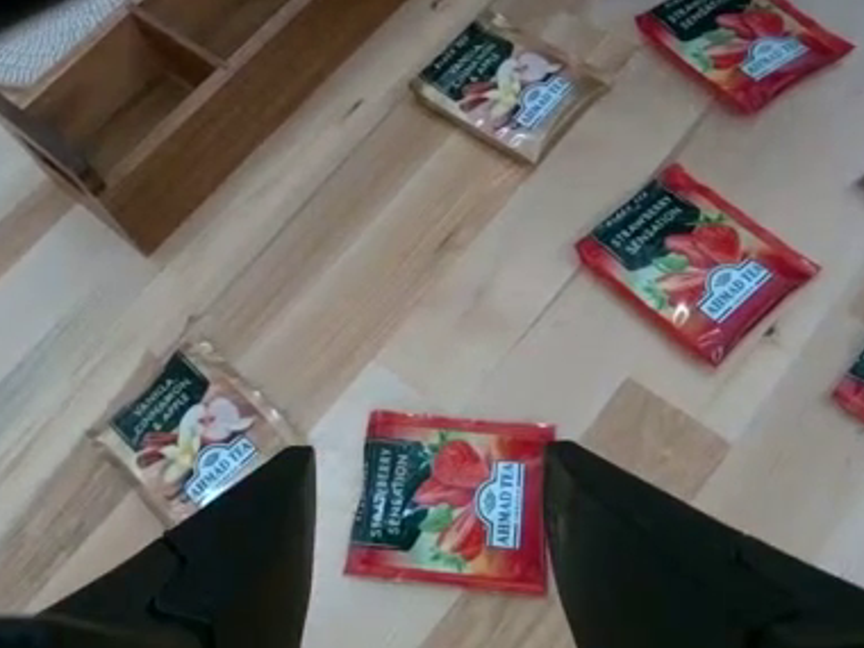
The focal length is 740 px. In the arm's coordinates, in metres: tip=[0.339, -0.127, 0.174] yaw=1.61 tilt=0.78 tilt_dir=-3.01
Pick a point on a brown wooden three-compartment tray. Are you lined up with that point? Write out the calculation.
Brown wooden three-compartment tray: at (176, 73)
Going straight down, the gripper lands at: (441, 604)
Offset right in the picture ≈ -0.124 m
Offset up in the picture ≈ 0.259 m
Picture right, in the arm's axes = (cos(yaw), sin(yaw)) = (cos(1.61), sin(1.61)) = (-0.039, 0.999)
Picture up, in the arm's axes = (-sin(yaw), cos(yaw)) = (-0.999, -0.039)
Move = offset right · picture right + offset up · picture up = -0.124 · (-0.039, 0.999) + 0.259 · (-0.999, -0.039) = (-0.254, -0.134) m
Target = tip + move = (0.339, -0.127) + (-0.254, -0.134) = (0.085, -0.261) m
Length of the move = √((-0.254)² + (-0.134)²) = 0.287 m
Lined up (within 0.02 m)? 0.287 ≥ 0.02, so no
